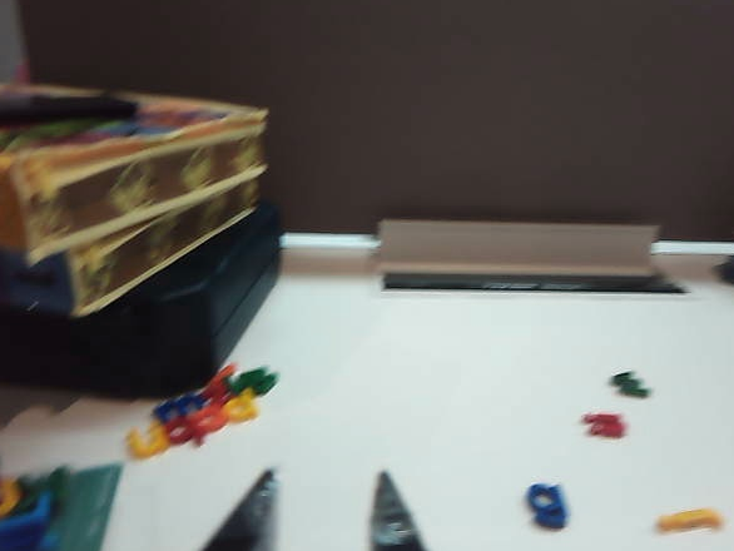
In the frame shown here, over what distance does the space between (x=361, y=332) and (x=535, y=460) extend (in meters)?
0.217

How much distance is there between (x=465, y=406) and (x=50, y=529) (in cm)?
28.9

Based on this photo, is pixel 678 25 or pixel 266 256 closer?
pixel 266 256

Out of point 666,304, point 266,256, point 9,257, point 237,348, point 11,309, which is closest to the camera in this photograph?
point 9,257

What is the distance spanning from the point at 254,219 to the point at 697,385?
0.441 metres

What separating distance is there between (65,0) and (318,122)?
0.975 feet

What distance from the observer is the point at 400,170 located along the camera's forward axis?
72.3 centimetres

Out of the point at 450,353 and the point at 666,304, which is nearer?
the point at 450,353

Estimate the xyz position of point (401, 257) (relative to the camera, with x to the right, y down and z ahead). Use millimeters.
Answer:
(44, -23, 728)

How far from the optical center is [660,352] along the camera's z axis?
54.5cm

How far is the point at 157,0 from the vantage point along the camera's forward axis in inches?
24.62

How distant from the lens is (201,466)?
38.9cm

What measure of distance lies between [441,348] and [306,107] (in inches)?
13.43

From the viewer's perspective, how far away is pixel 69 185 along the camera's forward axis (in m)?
0.356

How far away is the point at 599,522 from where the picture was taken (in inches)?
13.85

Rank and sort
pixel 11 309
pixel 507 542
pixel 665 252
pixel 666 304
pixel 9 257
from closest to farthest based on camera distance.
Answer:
pixel 507 542 < pixel 9 257 < pixel 11 309 < pixel 666 304 < pixel 665 252

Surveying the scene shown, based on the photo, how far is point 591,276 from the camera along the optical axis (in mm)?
714

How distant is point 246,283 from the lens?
21.05 inches

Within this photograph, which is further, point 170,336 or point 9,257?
point 170,336

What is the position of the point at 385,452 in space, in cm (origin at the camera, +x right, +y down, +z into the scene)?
(1.3, 12.6, 40.5)

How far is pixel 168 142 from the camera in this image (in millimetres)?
423

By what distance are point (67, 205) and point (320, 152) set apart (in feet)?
1.276

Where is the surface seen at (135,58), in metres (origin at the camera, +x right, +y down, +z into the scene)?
(-0.261, -0.246, 0.649)
